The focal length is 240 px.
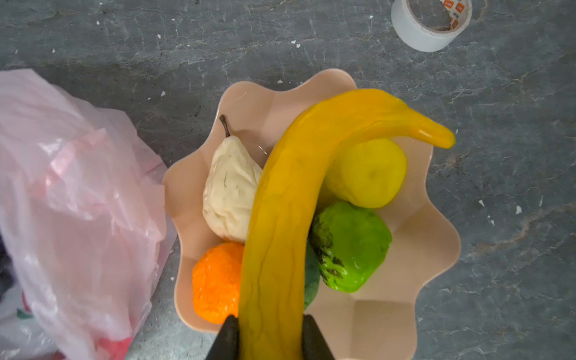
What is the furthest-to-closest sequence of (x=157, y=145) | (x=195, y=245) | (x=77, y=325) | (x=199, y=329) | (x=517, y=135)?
(x=517, y=135)
(x=157, y=145)
(x=195, y=245)
(x=199, y=329)
(x=77, y=325)

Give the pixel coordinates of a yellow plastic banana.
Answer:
[284, 205]

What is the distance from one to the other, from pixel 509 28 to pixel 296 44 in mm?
300

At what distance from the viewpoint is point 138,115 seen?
0.260m

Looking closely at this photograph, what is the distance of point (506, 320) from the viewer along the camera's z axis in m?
0.279

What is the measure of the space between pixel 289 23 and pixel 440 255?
29.8 centimetres

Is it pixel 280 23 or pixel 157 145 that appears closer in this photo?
pixel 157 145

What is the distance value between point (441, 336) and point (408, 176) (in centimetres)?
17.4

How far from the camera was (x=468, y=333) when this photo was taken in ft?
0.887

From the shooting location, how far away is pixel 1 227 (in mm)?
105

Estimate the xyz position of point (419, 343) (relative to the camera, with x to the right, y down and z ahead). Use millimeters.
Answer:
(142, 168, 261)

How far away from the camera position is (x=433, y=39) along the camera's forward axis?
1.022 ft

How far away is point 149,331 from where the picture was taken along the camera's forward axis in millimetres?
223

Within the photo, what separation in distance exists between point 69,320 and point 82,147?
0.087 m

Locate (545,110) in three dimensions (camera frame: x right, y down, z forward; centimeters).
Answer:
(33.6, -8.4, 33.9)

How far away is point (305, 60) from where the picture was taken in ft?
0.994

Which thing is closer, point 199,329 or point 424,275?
point 199,329

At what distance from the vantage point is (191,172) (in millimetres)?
205
